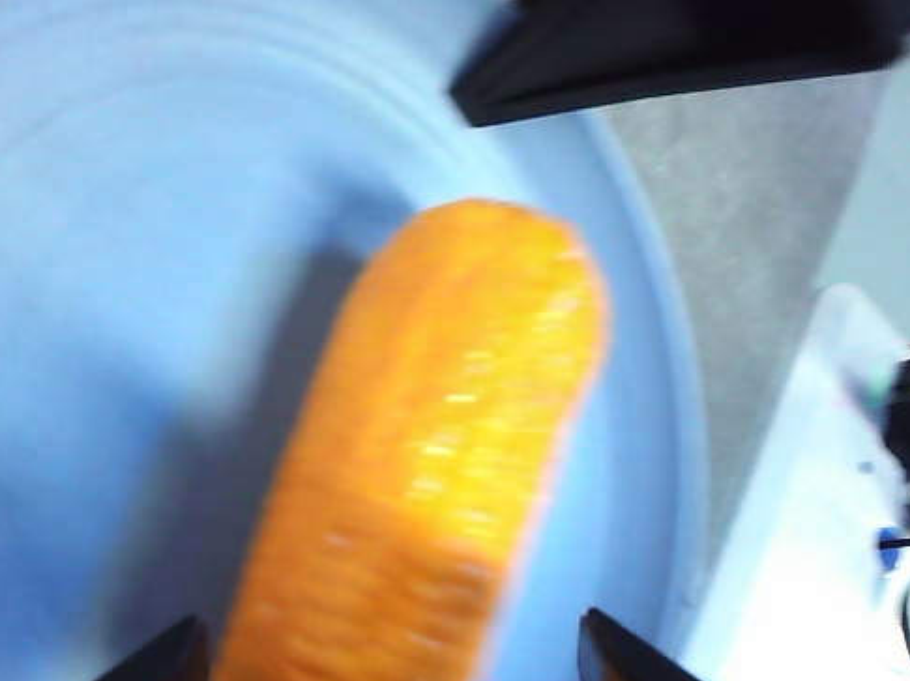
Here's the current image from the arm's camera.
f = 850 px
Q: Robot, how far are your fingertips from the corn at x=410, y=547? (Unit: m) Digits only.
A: 0.049
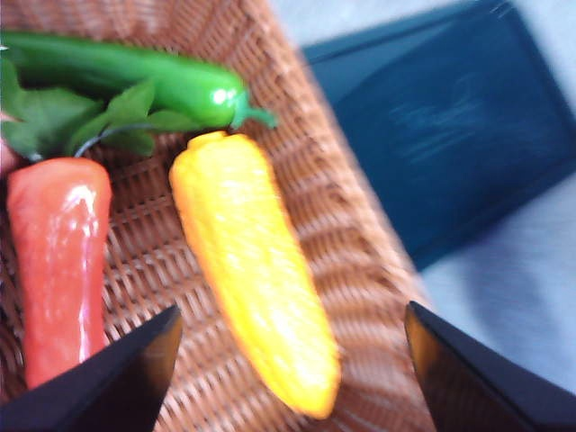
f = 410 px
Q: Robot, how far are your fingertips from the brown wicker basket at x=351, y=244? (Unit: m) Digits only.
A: 0.081
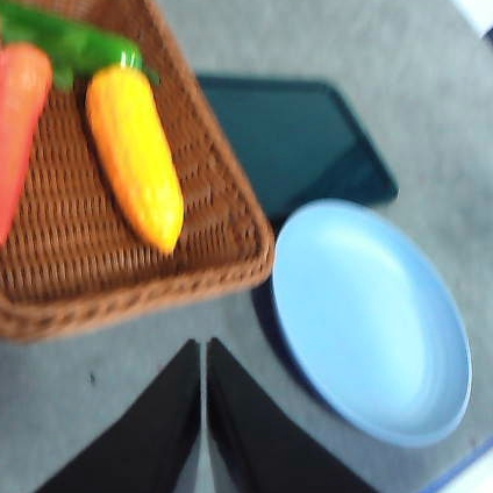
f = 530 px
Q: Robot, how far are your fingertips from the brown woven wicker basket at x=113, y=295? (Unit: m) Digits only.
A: 0.162
